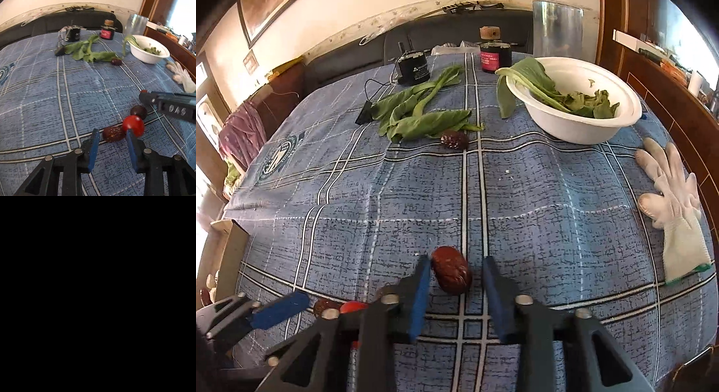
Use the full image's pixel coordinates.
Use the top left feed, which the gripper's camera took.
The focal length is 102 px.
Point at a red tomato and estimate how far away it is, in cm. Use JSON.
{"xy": [133, 126], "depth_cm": 12.5}
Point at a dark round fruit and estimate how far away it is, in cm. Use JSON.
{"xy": [138, 112], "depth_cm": 14.6}
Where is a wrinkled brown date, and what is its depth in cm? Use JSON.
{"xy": [113, 134], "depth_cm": 12.2}
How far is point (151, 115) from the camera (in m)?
0.170
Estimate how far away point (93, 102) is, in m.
0.159
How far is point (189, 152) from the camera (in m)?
0.137
